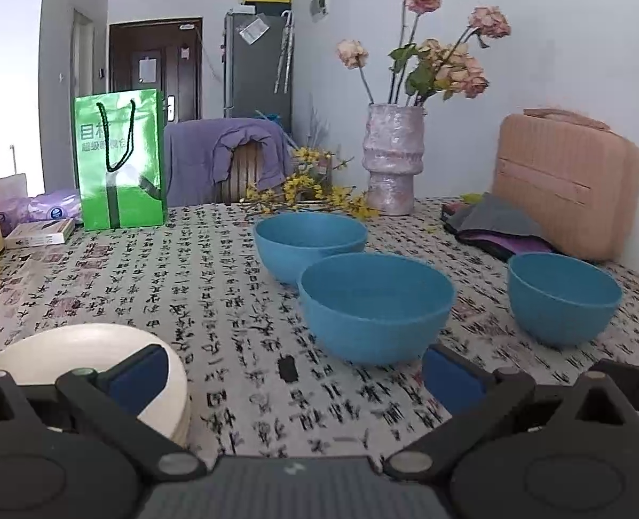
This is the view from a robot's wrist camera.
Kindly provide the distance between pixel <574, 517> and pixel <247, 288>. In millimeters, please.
Around 477 mm, point to point.
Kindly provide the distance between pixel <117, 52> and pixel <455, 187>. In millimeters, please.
Around 4650 mm, point to point.
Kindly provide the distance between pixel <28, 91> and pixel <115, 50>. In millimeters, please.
Around 2359 mm, point to point.
